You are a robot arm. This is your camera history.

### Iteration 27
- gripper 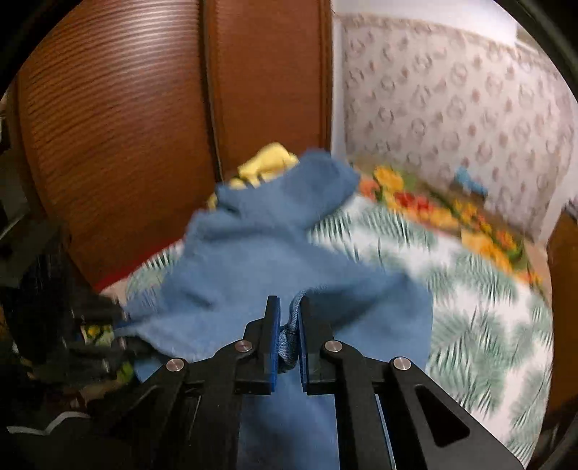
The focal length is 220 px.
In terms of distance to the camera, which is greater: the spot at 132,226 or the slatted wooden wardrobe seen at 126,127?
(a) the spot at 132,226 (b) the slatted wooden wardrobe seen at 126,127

a

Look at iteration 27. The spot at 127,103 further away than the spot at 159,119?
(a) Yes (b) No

b

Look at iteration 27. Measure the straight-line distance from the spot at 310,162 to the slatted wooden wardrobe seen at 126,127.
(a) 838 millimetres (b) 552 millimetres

b


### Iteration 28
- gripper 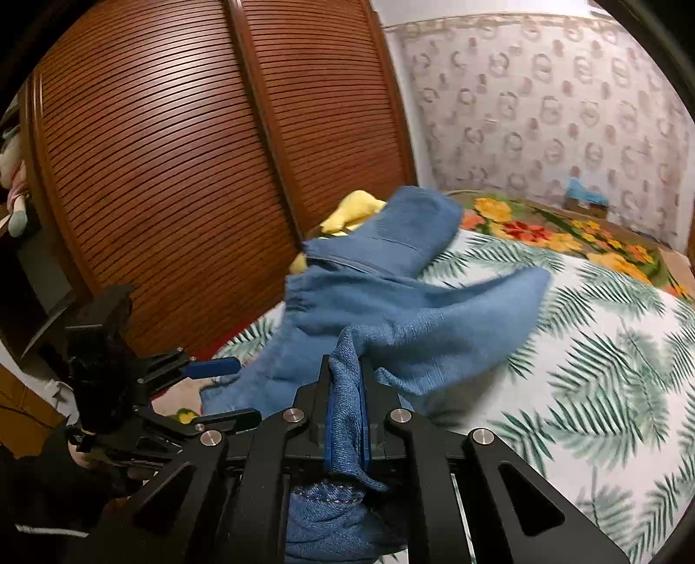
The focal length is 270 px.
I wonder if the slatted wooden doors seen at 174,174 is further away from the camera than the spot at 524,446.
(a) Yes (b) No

a

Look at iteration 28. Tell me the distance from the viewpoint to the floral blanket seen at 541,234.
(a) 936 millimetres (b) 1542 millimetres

a

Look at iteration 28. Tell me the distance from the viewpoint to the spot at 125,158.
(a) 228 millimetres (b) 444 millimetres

b

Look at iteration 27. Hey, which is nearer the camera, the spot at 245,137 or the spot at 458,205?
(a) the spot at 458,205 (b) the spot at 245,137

b

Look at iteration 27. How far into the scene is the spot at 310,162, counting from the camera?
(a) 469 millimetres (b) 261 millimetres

a

